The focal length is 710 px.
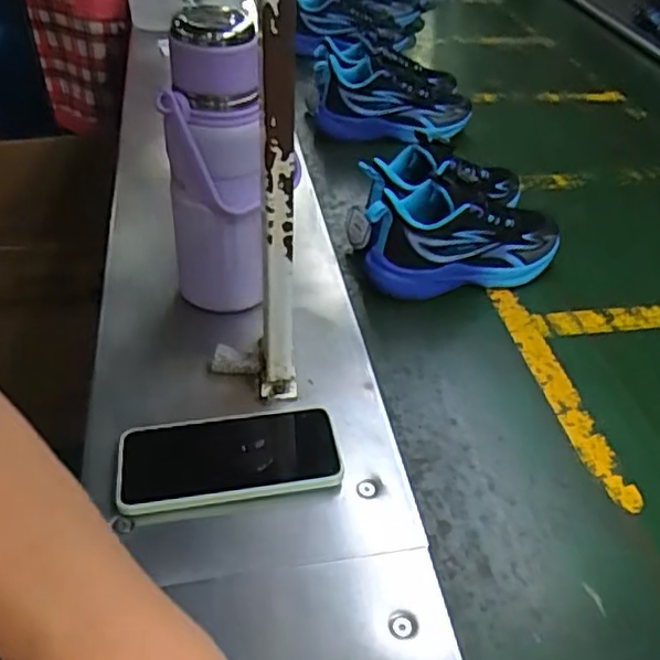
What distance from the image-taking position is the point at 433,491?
0.557 metres

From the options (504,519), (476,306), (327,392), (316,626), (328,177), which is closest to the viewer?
(316,626)

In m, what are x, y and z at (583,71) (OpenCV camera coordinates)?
(0.510, -0.520, 1.401)

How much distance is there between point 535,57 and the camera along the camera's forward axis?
1428 mm

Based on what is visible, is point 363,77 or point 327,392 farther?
point 363,77

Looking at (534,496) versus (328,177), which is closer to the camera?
(534,496)

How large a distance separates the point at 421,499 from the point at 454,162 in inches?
15.86

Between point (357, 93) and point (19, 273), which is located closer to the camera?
point (357, 93)

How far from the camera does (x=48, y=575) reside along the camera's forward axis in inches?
9.79

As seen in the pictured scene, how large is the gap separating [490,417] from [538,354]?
11.2 centimetres

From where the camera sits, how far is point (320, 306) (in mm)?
704

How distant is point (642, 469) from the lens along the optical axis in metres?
0.581

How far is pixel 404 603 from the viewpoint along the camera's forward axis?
463mm

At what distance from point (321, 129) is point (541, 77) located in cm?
63.3

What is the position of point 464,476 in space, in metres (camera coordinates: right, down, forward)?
(0.107, 0.117, 0.563)

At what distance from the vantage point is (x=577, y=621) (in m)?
0.479

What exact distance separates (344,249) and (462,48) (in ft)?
2.598

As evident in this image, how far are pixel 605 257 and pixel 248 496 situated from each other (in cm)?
76.0

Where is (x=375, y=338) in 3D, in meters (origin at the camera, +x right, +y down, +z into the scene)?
(0.047, 0.008, 0.722)

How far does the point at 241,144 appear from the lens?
0.578 m

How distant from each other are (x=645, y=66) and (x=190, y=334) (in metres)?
1.134

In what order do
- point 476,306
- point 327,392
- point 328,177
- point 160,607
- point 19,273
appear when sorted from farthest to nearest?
point 19,273 > point 328,177 > point 476,306 > point 327,392 > point 160,607

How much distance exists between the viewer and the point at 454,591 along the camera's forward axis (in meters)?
0.491
